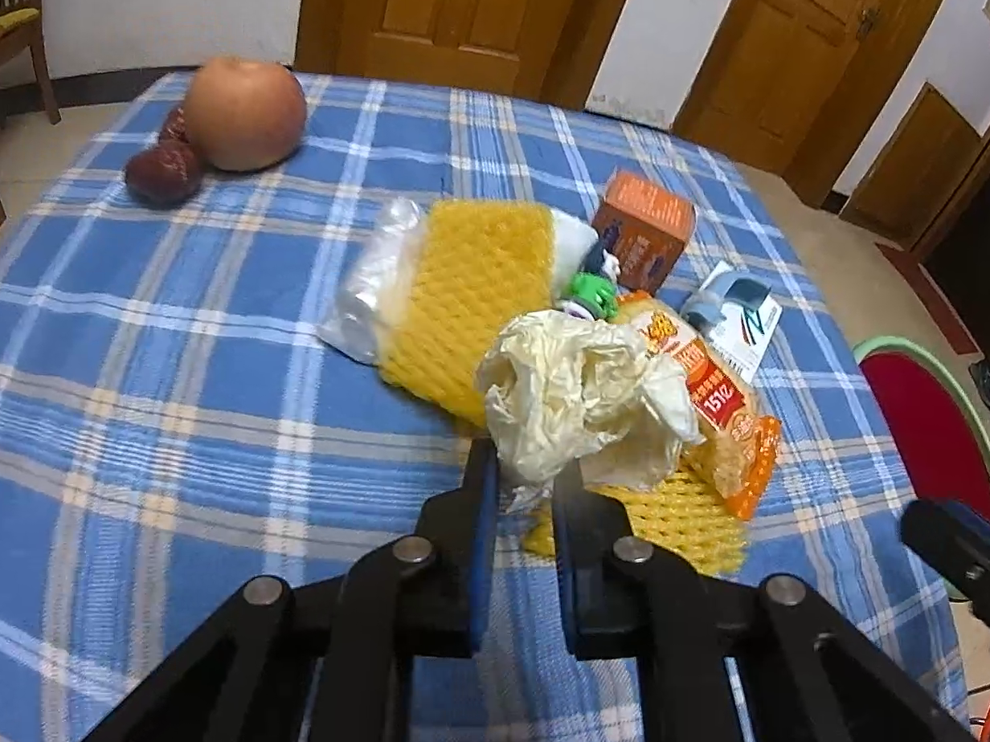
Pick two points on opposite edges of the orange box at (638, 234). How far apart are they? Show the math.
True size ≈ 4.7 cm
Opposite edges: (596, 213), (679, 255)
Size in pixels = √((679 - 596)² + (255 - 213)²) = 93 px
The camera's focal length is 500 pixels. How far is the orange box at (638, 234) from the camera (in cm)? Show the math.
Depth = focal length · true size / size in pixels = 500 · 4.7 / 93 = 25.3 cm
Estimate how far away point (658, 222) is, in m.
0.239
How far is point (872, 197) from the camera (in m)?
2.057
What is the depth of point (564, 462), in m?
0.106
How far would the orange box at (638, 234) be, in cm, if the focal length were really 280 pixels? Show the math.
Depth = focal length · true size / size in pixels = 280 · 4.7 / 93 = 14.2 cm
